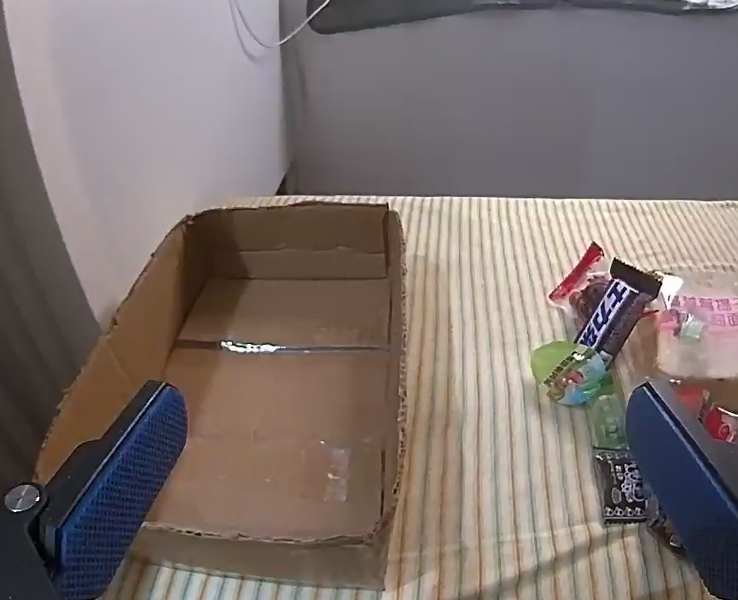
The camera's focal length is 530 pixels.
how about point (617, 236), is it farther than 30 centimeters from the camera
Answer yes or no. Yes.
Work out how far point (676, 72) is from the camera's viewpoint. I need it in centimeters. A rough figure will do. 75 centimeters.
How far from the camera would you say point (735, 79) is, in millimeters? Somewhere near 738 millimeters.
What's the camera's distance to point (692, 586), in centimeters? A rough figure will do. Roughly 19 centimeters from the viewpoint.
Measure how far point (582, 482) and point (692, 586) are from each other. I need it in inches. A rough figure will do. Just about 3 inches.
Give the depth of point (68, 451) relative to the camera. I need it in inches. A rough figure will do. 9 inches or so.
